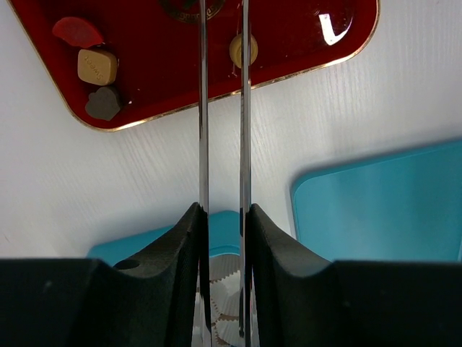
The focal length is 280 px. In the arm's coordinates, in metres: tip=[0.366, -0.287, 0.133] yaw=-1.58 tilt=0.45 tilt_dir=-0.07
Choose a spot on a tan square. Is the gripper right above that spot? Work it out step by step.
Tan square: pixel (97, 65)
Going straight down, the gripper lands at: (222, 142)
Gap right in the picture: about -0.094 m
Gap up in the picture: about 0.065 m
Picture right, in the arm's axes = (cos(yaw), sin(yaw)) = (cos(-1.58), sin(-1.58)) = (-0.009, -1.000)
Picture up, in the arm's axes = (-sin(yaw), cos(yaw)) = (1.000, -0.009)
Move = gap right * picture right + gap up * picture up = -0.094 * (-0.009, -1.000) + 0.065 * (1.000, -0.009) = (0.066, 0.093) m
Goal = tip + move = (0.366, -0.287) + (0.066, 0.093) = (0.432, -0.194) m
Distance to move = sqrt(0.066^2 + 0.093^2) = 0.114 m
Lined up (within 0.02 m)? 0.114 >= 0.02, so no
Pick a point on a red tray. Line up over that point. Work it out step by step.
Red tray: pixel (302, 35)
Going straight down, the gripper lands at: (222, 142)
Gap right in the picture: about 0.061 m
Gap up in the picture: about 0.087 m
Picture right, in the arm's axes = (cos(yaw), sin(yaw)) = (cos(-1.58), sin(-1.58)) = (-0.009, -1.000)
Picture up, in the arm's axes = (-sin(yaw), cos(yaw)) = (1.000, -0.009)
Move = gap right * picture right + gap up * picture up = 0.061 * (-0.009, -1.000) + 0.087 * (1.000, -0.009) = (0.086, -0.062) m
Goal = tip + move = (0.366, -0.287) + (0.086, -0.062) = (0.452, -0.349) m
Distance to move = sqrt(0.086^2 + (-0.062)^2) = 0.106 m
Lined up before moving (within 0.02 m)? 0.106 >= 0.02, so no
